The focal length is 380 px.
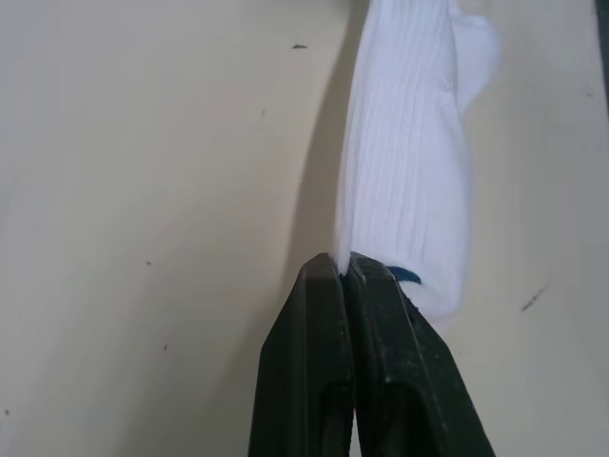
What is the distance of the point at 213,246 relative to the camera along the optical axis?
5.23 inches

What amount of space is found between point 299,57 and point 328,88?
0.023m

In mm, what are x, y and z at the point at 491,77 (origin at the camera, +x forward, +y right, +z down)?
(183, 90, -73)

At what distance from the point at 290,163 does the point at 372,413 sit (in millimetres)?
106

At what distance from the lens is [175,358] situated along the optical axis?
115 millimetres

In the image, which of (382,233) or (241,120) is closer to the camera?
(382,233)

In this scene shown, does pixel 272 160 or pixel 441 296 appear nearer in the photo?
pixel 441 296

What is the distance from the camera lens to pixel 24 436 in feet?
0.343

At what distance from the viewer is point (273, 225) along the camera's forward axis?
0.137m

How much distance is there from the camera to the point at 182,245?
132mm

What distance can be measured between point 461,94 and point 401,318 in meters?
0.138

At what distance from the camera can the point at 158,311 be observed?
0.122 m

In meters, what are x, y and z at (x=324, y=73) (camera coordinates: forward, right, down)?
(0.172, 0.008, -0.070)

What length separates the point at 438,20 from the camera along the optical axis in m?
0.157

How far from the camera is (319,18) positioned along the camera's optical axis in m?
0.189

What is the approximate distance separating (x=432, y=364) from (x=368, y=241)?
5.6 cm

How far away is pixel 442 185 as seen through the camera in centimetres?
12.7

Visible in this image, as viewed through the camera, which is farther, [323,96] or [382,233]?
[323,96]

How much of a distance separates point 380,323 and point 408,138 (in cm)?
8.5

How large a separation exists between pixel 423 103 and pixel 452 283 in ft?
0.221

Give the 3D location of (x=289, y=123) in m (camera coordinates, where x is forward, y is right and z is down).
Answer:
(0.157, -0.007, -0.043)
